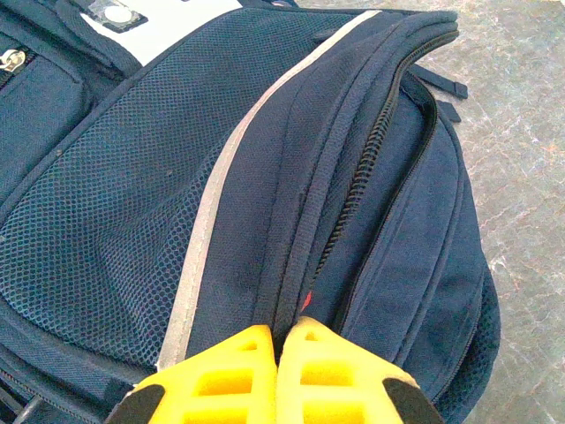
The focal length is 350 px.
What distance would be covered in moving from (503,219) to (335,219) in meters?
0.311

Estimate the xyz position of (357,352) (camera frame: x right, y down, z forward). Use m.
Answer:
(0.017, 0.029, 0.073)

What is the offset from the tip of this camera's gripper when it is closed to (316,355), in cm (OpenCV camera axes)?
(0.7, -0.5, -2.1)

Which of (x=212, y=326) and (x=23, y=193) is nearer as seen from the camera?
(x=212, y=326)

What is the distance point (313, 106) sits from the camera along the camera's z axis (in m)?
0.134

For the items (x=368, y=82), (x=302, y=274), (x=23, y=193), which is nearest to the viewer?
(x=302, y=274)

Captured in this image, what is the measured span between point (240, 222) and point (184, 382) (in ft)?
0.235

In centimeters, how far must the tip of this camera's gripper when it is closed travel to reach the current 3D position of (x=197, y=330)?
4.1

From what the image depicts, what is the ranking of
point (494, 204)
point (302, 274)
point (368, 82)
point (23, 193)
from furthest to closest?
point (494, 204) → point (23, 193) → point (368, 82) → point (302, 274)

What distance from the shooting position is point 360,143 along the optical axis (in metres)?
0.111

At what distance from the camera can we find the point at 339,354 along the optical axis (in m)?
0.072

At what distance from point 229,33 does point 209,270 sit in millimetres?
140

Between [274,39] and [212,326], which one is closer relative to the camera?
[212,326]

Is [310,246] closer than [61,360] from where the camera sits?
Yes

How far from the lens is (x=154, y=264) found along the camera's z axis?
0.139m

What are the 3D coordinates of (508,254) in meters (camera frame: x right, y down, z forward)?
(0.215, 0.039, 0.320)

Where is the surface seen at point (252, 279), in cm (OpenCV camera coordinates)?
(-0.9, 2.3, 12.1)

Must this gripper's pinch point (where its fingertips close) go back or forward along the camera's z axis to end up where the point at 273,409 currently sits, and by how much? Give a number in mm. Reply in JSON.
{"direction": "back", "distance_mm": 35}

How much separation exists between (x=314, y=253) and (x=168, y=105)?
0.121m

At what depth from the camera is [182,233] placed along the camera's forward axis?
0.137 m

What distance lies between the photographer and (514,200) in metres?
0.351

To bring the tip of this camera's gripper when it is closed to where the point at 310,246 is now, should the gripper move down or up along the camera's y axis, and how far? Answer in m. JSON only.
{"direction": "up", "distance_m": 0.025}

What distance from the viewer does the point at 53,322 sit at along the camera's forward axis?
0.133m

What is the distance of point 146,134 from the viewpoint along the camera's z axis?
0.557 feet

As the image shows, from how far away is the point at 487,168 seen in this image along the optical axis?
1.188 feet

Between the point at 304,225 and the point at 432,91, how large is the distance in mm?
371

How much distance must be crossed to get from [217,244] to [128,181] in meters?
0.063
